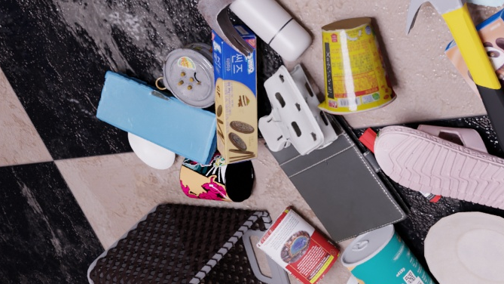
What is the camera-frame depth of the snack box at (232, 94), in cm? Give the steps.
Opposite edges: (238, 26), (244, 161)
Real size across the line of sight ≈ 20.5 cm
Size in pixels = sqrt((244 - 238)^2 + (161 - 26)^2) = 135 px
Focal length ≈ 690 px
Distance from the camera = focal length * real size / size in pixels = 690 * 20.5 / 135 = 104.8 cm
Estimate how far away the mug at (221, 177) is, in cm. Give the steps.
Opposite edges: (179, 173), (255, 180)
Real size across the line of sight ≈ 13.1 cm
Size in pixels = sqrt((255 - 179)^2 + (180 - 173)^2) = 76 px
Distance from the camera = focal length * real size / size in pixels = 690 * 13.1 / 76 = 118.9 cm
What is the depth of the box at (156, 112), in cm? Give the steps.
Opposite edges: (101, 92), (216, 142)
Real size across the line of sight ≈ 21.2 cm
Size in pixels = sqrt((216 - 101)^2 + (142 - 92)^2) = 125 px
Distance from the camera = focal length * real size / size in pixels = 690 * 21.2 / 125 = 117.0 cm
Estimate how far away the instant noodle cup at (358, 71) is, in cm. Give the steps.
Opposite edges: (358, 17), (358, 112)
Real size across the line of sight ≈ 12.7 cm
Size in pixels = 112 - 17 = 95 px
Distance from the camera = focal length * real size / size in pixels = 690 * 12.7 / 95 = 92.2 cm
